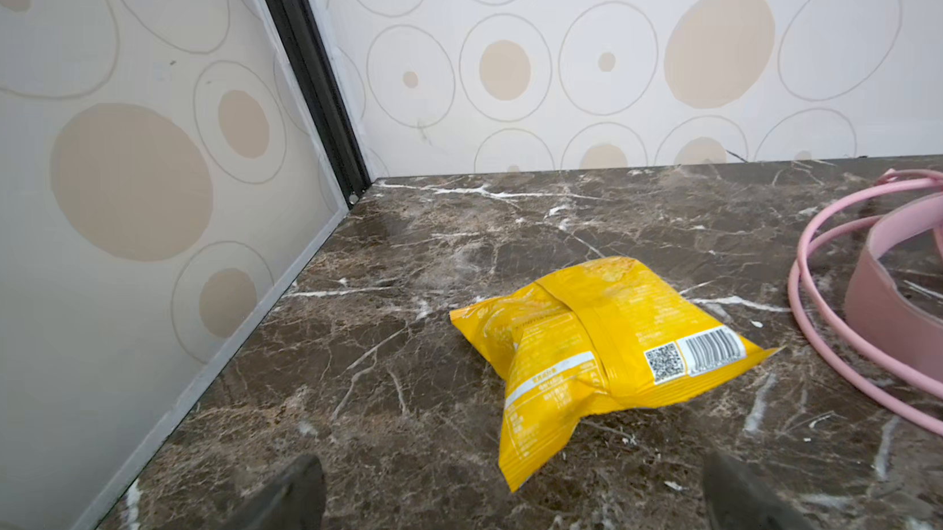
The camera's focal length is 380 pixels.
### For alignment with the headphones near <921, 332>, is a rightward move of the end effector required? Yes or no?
Yes.

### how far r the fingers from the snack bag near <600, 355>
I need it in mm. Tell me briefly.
approx 90 mm

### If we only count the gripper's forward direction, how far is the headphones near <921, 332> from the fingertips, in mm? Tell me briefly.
Still 89 mm.

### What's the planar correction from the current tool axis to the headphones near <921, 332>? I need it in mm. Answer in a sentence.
The gripper should go 201 mm to the right and 27 mm down.

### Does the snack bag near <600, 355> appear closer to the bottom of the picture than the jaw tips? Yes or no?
No.

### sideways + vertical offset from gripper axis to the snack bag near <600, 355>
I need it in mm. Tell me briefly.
Shift 41 mm to the right and 27 mm down.

